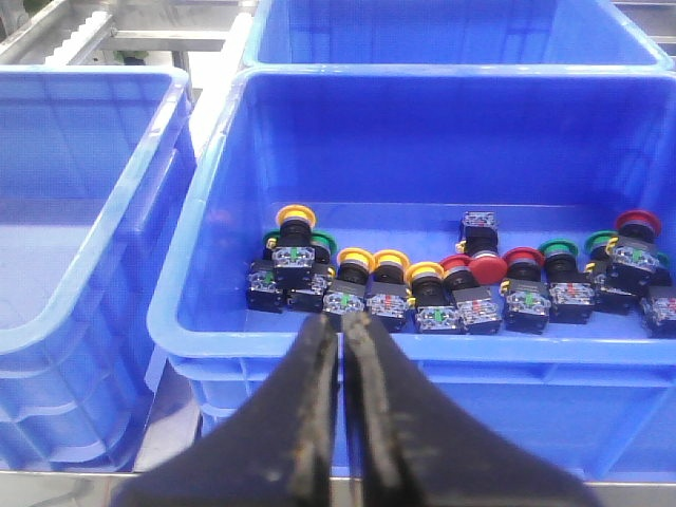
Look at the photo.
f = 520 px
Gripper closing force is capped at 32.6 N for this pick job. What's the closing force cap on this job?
32.6 N

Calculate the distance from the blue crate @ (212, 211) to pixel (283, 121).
19.2 centimetres.

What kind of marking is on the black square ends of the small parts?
Small light-coloured printed markings

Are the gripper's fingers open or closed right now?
The gripper looks closed, with its fingers nearly touching.

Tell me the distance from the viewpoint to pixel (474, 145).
54.1 centimetres.

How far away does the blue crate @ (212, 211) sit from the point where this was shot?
36.3 centimetres.

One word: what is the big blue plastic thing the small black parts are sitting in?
Bin

